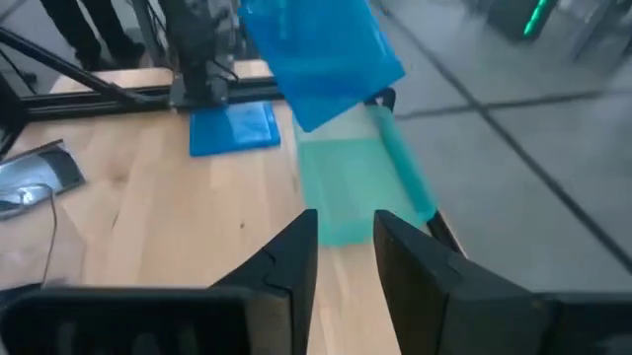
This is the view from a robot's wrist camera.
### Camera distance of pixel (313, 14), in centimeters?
32.8 cm

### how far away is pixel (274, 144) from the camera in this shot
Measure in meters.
0.621 m

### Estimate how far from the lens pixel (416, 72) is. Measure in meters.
2.499 m

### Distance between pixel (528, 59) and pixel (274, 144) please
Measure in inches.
117.4 in

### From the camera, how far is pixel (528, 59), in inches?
106.5 in

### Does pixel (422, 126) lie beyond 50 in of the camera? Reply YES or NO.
YES

